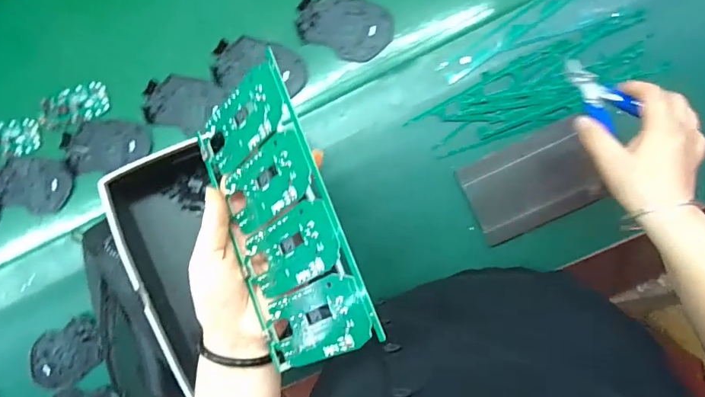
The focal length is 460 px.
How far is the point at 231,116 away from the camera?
328mm

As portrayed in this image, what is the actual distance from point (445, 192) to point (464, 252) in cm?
7.6

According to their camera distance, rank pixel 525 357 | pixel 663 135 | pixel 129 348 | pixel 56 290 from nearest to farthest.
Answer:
pixel 525 357 → pixel 663 135 → pixel 129 348 → pixel 56 290

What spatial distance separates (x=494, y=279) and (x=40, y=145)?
59.7 cm

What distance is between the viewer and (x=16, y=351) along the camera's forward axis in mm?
593

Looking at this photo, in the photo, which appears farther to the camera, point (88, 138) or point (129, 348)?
point (88, 138)

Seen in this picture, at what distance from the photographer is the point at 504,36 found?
1.748 feet

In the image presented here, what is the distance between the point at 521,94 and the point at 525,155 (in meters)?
0.070

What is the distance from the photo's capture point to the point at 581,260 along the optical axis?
0.535 meters

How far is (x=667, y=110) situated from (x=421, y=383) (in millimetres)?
321

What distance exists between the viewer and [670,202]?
0.375m

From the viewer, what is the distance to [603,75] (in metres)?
0.523

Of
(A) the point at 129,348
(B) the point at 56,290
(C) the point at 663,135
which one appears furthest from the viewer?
(B) the point at 56,290

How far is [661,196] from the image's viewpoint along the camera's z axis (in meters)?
0.378

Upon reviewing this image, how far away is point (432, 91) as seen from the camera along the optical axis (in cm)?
54.5

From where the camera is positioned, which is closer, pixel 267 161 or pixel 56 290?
pixel 267 161

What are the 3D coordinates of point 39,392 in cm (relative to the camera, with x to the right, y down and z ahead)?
(-42.1, 26.2, 59.5)

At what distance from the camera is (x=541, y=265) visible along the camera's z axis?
53.8 cm

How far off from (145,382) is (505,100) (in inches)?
21.15

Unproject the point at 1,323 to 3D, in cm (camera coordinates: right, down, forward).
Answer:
(-47.4, 16.9, 59.7)

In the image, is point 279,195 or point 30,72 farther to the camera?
point 30,72

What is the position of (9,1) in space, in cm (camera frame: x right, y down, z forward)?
(-45.2, -26.0, 59.6)

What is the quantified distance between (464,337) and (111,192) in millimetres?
363
